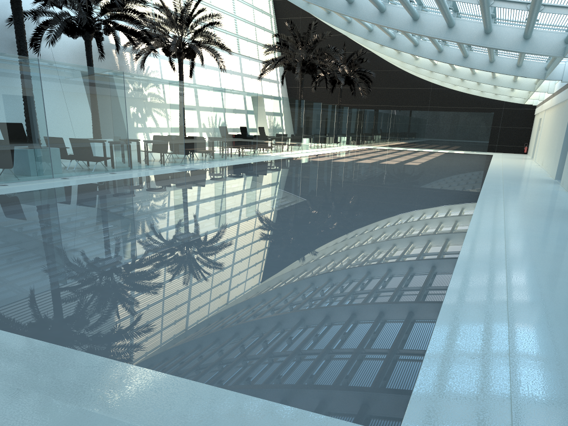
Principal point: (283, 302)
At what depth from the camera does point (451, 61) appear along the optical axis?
18300 millimetres

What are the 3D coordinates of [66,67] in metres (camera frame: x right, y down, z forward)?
(-5.24, -5.68, 11.66)

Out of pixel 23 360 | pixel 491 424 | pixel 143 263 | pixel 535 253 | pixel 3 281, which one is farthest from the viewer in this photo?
pixel 535 253

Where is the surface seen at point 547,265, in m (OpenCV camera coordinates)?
(3.15, -0.44, 5.80)

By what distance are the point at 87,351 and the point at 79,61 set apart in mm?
20984

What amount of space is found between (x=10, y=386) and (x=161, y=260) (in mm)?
2938

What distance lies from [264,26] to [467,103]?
16092 millimetres

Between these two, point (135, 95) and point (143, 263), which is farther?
point (135, 95)

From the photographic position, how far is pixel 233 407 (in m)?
2.75

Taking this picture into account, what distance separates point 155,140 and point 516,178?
12.0 metres

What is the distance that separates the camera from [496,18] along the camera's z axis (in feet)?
40.7

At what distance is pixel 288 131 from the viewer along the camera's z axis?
80.1 ft

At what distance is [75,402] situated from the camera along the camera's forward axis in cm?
271

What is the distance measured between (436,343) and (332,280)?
63.9 inches

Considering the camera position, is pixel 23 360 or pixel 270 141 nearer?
pixel 23 360

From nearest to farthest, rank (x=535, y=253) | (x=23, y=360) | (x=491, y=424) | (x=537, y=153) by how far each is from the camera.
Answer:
(x=491, y=424) < (x=23, y=360) < (x=535, y=253) < (x=537, y=153)

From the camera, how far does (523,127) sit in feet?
112

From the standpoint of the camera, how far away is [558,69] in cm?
1709

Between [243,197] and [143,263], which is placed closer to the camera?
[143,263]

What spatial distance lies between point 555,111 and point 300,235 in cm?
1922

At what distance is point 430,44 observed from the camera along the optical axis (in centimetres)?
1838

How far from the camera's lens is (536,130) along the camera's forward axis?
1170 inches

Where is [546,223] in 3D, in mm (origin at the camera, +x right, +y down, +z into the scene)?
(4602, -1387, 8474)
